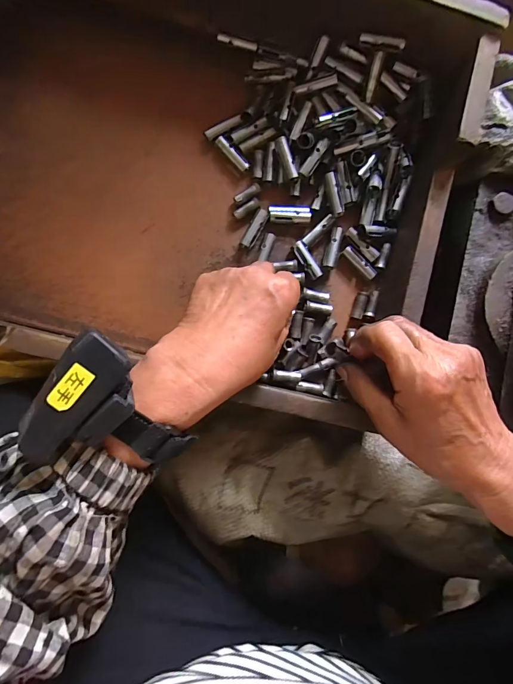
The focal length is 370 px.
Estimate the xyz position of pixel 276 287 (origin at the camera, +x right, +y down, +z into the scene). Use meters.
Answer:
(0.014, -0.037, 0.256)

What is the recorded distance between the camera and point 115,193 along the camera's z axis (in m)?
0.34

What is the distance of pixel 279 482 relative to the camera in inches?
13.33

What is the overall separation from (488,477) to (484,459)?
1.1cm

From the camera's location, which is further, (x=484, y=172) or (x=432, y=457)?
(x=484, y=172)

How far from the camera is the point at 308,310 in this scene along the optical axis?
337 millimetres

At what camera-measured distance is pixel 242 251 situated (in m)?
0.34

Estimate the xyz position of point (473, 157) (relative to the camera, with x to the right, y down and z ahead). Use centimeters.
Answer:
(19.2, -16.3, 32.8)

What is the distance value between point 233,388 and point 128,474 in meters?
0.08

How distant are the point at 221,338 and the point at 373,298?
169 millimetres

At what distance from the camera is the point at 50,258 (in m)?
0.33

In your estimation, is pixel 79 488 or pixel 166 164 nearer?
pixel 79 488

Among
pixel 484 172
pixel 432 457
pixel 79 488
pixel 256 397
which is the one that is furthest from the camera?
pixel 484 172

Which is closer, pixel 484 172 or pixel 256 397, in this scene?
pixel 256 397

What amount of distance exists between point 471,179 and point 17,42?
42.8cm

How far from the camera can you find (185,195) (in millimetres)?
337

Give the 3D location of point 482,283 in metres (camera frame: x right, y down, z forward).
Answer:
(0.193, -0.050, 0.317)

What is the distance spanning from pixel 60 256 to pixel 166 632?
32.8 centimetres

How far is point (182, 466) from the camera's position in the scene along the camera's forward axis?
33.0 centimetres

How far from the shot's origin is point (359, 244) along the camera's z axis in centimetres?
34.1

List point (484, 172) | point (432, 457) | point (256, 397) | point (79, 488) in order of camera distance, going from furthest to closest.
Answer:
point (484, 172), point (256, 397), point (432, 457), point (79, 488)

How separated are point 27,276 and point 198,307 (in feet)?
0.60

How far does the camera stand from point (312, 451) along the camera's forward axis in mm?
336
